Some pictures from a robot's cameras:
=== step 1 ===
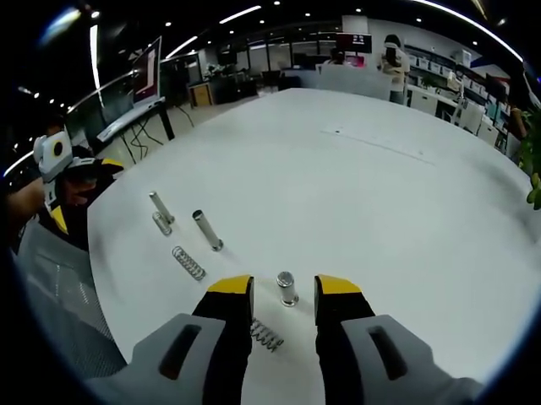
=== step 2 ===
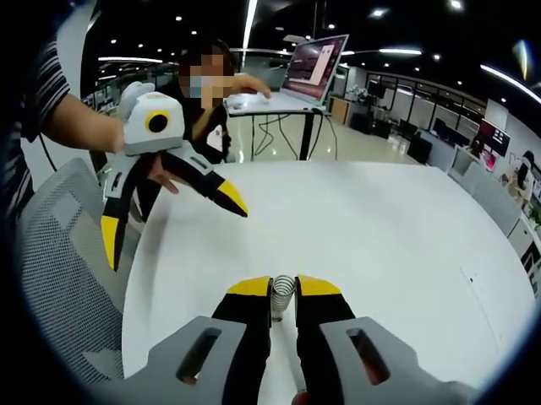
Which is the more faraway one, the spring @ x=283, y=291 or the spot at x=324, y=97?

the spot at x=324, y=97

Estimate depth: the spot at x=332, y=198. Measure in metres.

0.363 meters

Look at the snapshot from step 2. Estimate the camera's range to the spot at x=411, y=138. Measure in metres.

3.698 meters

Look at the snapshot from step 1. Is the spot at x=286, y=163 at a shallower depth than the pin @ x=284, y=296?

no

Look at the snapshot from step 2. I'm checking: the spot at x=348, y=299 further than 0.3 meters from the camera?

no

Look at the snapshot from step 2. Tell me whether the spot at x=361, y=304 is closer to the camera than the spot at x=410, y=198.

yes

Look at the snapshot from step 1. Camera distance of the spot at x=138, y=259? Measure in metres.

0.189 meters

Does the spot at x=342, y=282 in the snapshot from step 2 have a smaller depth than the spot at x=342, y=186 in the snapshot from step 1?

yes

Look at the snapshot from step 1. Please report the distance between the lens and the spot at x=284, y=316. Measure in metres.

0.137 meters

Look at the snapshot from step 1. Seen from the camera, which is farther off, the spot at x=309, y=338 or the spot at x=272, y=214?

the spot at x=272, y=214

